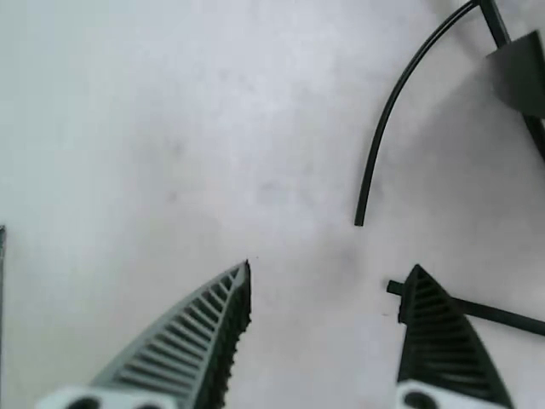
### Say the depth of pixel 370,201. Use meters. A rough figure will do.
Somewhere near 0.14 meters.

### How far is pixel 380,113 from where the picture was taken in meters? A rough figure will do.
Roughly 0.15 meters.

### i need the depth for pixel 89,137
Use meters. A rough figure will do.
Roughly 0.17 meters.

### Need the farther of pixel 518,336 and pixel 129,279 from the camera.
Looks like pixel 129,279.

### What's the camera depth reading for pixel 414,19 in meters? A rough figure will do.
0.15 meters from the camera.

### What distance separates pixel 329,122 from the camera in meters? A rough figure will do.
Roughly 0.15 meters from the viewpoint.

